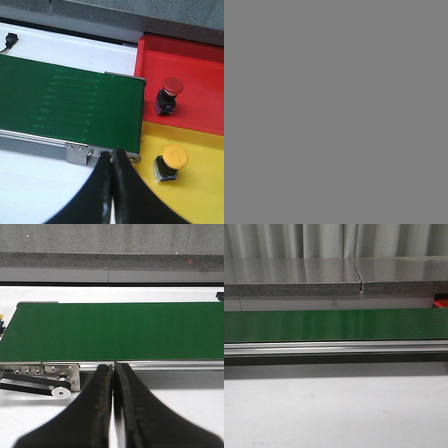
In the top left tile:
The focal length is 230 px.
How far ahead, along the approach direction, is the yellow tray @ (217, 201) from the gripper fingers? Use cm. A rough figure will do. 20
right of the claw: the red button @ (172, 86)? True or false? True.
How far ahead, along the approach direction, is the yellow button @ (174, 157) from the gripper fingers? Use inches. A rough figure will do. 7
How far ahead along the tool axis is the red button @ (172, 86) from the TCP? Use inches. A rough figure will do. 12
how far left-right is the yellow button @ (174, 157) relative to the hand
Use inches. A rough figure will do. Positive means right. 3
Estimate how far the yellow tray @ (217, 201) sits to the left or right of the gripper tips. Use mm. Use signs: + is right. 165
